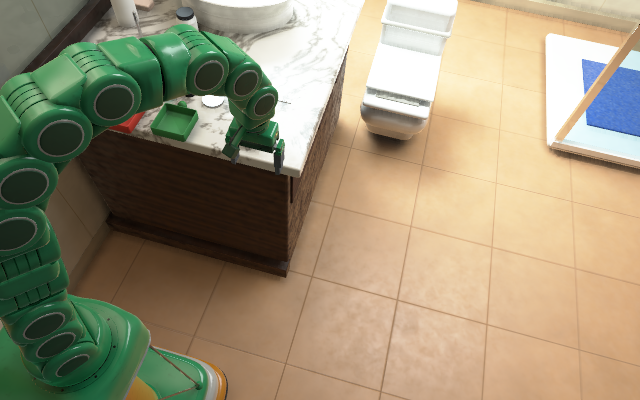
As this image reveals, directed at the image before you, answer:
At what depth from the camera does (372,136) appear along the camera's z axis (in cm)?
259.2

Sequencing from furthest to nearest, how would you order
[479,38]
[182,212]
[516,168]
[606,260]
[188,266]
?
[479,38] > [516,168] > [606,260] > [188,266] > [182,212]

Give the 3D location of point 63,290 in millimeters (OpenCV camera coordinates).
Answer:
(-449, 158, 804)

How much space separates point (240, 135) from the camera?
0.902m

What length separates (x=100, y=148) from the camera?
167.4 cm

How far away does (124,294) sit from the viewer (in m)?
2.006

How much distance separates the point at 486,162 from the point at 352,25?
1.192 meters

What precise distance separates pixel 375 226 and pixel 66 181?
136.1 cm

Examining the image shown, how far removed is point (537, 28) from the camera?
3.236m

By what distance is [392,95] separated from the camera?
2274 millimetres

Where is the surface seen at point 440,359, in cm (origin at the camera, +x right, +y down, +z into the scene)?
(50.6, 66.9, 192.9)

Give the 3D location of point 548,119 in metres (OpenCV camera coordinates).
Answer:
(1.335, -0.470, 2.686)

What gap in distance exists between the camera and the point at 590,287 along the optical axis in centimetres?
215.2

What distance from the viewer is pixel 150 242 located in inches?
84.67

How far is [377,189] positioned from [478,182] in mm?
552

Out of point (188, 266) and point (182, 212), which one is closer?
point (182, 212)

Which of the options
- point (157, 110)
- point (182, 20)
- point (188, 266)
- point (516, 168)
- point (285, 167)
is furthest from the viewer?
point (516, 168)

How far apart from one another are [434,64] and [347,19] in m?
0.756

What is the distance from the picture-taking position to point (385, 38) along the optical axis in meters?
2.407

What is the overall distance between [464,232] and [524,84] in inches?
48.51

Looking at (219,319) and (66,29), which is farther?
(219,319)

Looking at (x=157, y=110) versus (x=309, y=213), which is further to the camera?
(x=309, y=213)

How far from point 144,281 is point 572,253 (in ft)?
6.652
